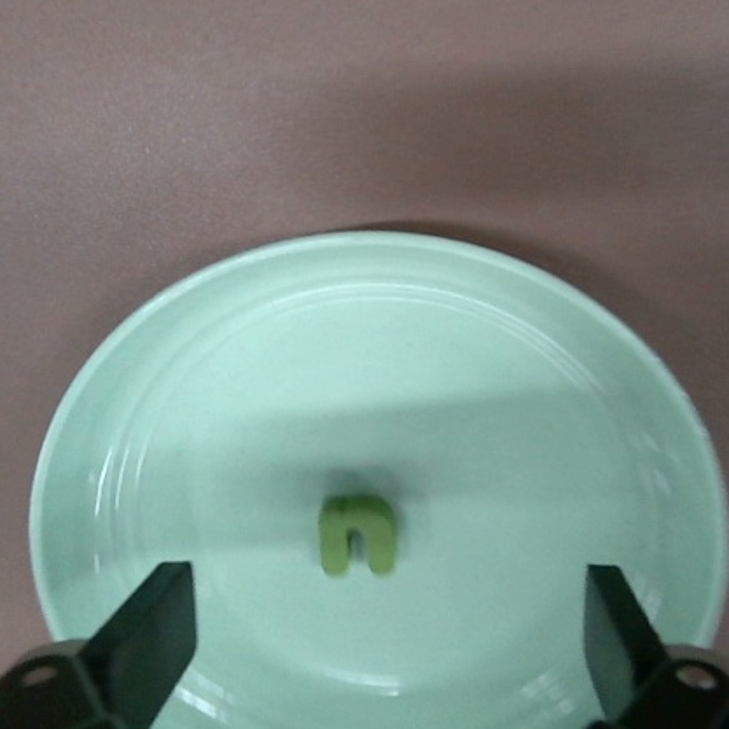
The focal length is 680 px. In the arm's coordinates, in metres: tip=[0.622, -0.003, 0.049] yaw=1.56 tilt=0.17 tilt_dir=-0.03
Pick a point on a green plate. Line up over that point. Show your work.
Green plate: at (567, 374)
Going straight down, the gripper lands at: (399, 505)
Gap right in the picture ≈ 0.052 m
Gap up in the picture ≈ 0.043 m
Picture right, in the arm's axes = (cos(yaw), sin(yaw)) = (cos(1.56), sin(1.56)) = (0.011, 1.000)
Picture up, in the arm's axes = (-sin(yaw), cos(yaw)) = (-1.000, 0.011)
Move = gap right × picture right + gap up × picture up = 0.052 × (0.011, 1.000) + 0.043 × (-1.000, 0.011) = (-0.042, 0.052) m
Target = tip + move = (0.622, -0.003) + (-0.042, 0.052) = (0.580, 0.049) m
Distance to move = √((-0.042)² + 0.052²) = 0.067 m
Lined up before the move (within 0.02 m)? 0.067 ≥ 0.02, so no
